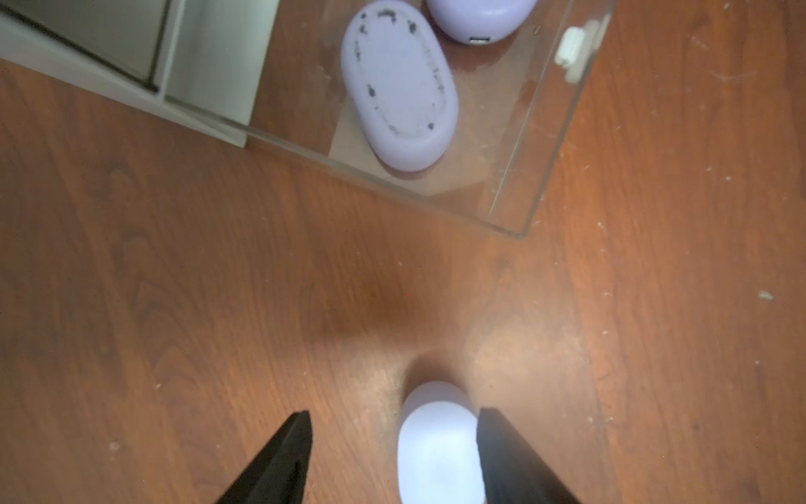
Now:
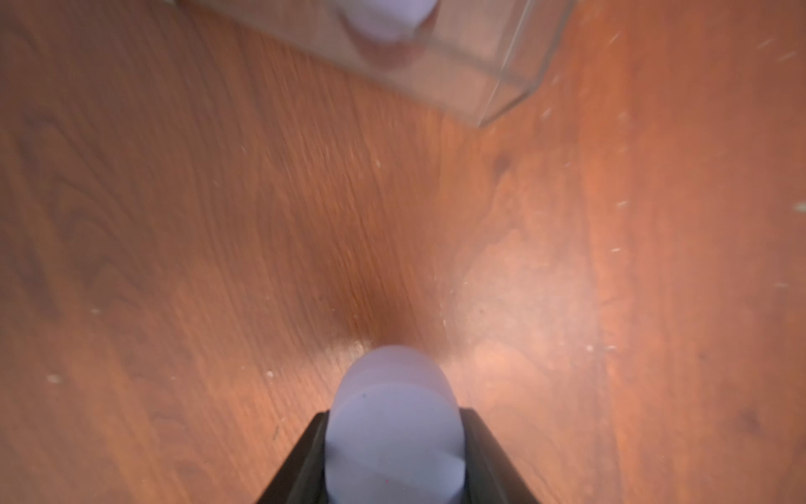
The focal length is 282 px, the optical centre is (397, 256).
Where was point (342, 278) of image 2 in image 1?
[369, 357]
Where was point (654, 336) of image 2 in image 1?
[648, 408]
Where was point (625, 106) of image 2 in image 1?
[600, 216]
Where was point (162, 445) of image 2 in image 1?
out of view
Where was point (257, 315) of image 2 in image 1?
[295, 389]
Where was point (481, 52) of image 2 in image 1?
[481, 178]
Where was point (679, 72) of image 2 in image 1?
[641, 191]
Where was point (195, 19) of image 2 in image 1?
[259, 159]
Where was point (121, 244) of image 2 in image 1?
[185, 329]
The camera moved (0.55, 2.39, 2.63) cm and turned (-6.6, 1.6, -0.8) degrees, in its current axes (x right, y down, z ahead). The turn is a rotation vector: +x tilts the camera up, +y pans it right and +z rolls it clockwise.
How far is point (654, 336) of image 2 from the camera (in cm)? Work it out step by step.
Match in image 1: (648, 408)
Lens distortion: small, but non-square pixels can throw off triangulation
Depth ≈ 13.3 cm
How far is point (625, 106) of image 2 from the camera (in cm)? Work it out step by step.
Match in image 1: (600, 216)
Lens distortion: small, but non-square pixels can throw off triangulation
Depth ≈ 11.4 cm
